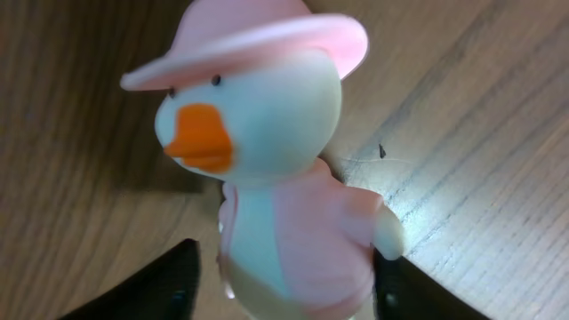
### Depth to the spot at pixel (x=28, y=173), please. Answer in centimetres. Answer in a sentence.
Looking through the camera, the spot at pixel (x=28, y=173) is about 11.3 cm away.

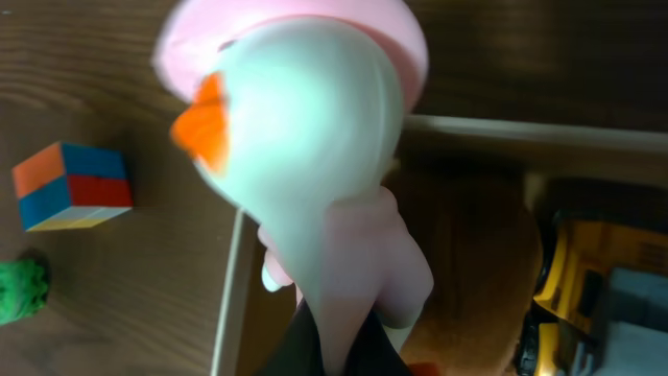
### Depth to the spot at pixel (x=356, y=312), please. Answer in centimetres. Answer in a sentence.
Looking through the camera, the spot at pixel (x=356, y=312) is about 7.1 cm away.

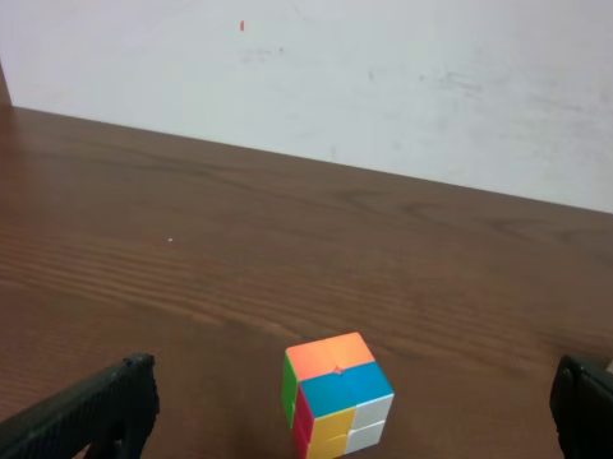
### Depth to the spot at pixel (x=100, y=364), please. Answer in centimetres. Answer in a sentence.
Looking through the camera, the spot at pixel (x=100, y=364) is about 28.8 cm away.

